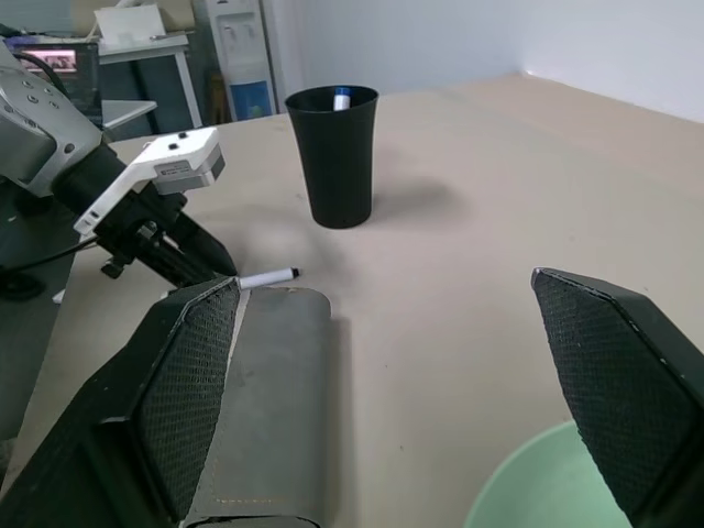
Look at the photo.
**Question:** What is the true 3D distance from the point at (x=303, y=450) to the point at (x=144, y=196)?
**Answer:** approx. 19.7 cm

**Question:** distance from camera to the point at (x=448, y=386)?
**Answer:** approx. 25.5 cm

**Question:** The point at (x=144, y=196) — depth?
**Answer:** approx. 29.3 cm

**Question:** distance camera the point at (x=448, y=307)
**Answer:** approx. 31.2 cm

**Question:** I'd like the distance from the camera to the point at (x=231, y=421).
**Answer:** approx. 21.2 cm

